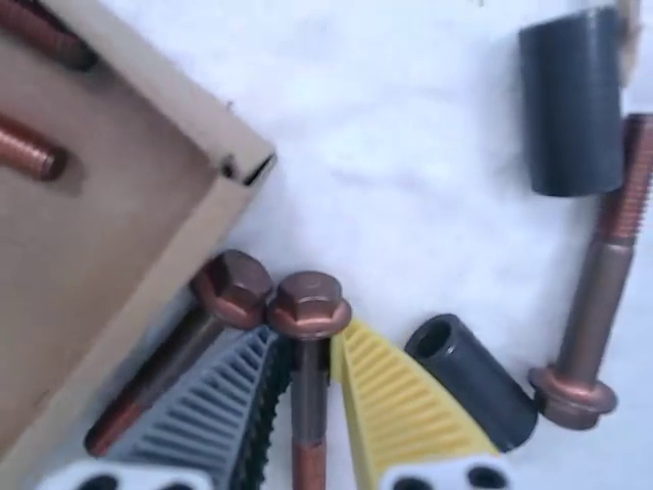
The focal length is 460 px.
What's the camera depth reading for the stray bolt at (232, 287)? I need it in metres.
Somewhere near 0.125 meters.

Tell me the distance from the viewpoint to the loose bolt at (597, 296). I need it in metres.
Roughly 0.124 meters from the viewpoint.

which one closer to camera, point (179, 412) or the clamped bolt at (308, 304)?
That would be point (179, 412).

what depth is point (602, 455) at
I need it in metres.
The depth is 0.145 meters.

